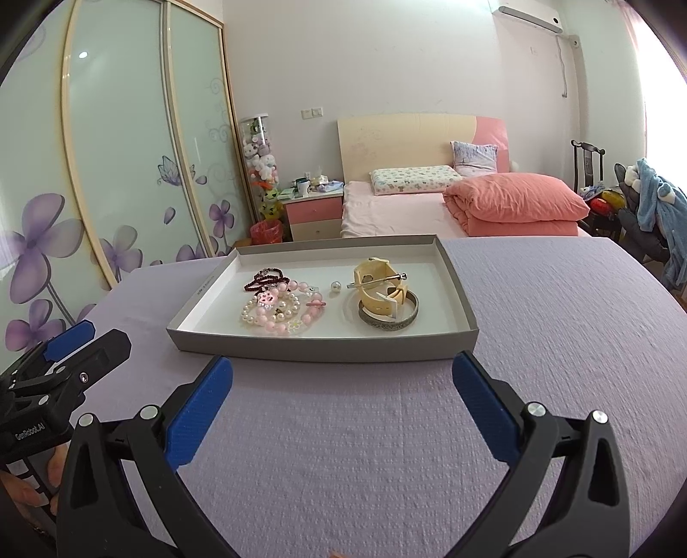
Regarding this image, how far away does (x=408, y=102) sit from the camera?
1782 millimetres

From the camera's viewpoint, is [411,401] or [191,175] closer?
[411,401]

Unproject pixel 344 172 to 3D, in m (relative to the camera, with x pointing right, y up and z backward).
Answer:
(0.013, 0.871, -2.060)

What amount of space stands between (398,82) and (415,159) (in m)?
0.698

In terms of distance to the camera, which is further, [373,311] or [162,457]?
[373,311]

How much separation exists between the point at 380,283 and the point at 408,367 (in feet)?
0.379

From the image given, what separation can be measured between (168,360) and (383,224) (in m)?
1.198

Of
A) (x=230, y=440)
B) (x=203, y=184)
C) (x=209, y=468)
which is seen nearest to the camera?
(x=209, y=468)

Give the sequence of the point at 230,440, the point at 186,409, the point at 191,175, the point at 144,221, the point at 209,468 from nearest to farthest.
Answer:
the point at 186,409
the point at 209,468
the point at 230,440
the point at 144,221
the point at 191,175

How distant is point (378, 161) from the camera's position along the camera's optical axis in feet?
6.554

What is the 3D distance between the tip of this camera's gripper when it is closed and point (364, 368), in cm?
11.0

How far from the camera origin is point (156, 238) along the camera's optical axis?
1.124 metres

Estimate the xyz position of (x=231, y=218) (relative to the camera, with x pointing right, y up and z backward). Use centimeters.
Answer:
(-88.2, 47.7, -192.3)

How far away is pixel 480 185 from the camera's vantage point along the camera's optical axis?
3.490 feet

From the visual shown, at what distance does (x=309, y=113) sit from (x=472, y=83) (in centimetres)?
145.4

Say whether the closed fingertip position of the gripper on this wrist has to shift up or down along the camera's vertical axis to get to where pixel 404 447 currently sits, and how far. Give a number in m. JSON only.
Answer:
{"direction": "down", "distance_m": 0.085}

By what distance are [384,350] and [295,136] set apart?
7.241ft

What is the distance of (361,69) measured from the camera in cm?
165.4

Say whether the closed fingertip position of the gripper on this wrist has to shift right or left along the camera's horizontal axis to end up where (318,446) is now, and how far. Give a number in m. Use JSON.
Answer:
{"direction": "left", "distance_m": 0.019}

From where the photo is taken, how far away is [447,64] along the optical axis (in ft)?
5.097

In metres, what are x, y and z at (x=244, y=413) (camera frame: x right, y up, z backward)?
(-0.085, -0.117, -0.196)

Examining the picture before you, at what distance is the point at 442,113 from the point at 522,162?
0.944 meters

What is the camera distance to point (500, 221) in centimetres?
99.6

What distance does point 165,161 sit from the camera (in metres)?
1.145

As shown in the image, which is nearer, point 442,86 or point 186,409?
point 186,409

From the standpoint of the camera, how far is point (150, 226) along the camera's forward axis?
42.41 inches

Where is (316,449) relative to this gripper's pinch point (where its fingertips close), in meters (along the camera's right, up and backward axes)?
(-0.021, -0.090, -0.037)
